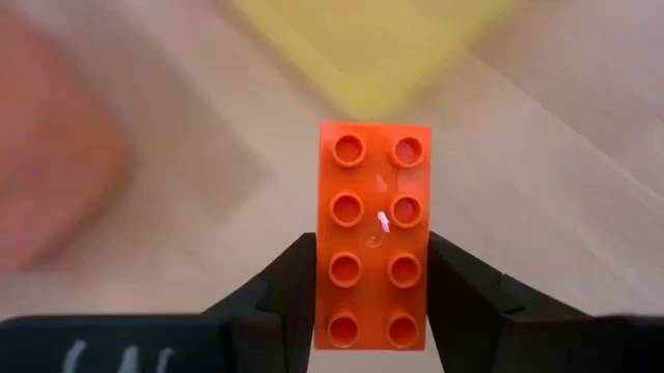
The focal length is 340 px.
Query: Please estimate the real-world length of the orange studded block, taking its longest visible dimension. I need it in cm.
Result: around 5.9 centimeters
Query: Before I pick it up, is the orange studded block wider than 6 centimeters? Yes or no?
Result: no
